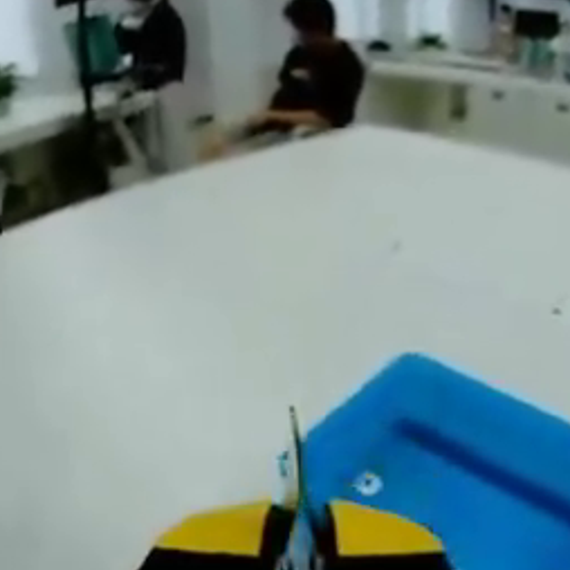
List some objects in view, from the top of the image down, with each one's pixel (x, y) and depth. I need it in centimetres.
- black monitor: [530, 23]; 415.1 cm
- white cabinet: [405, 104]; 353.4 cm

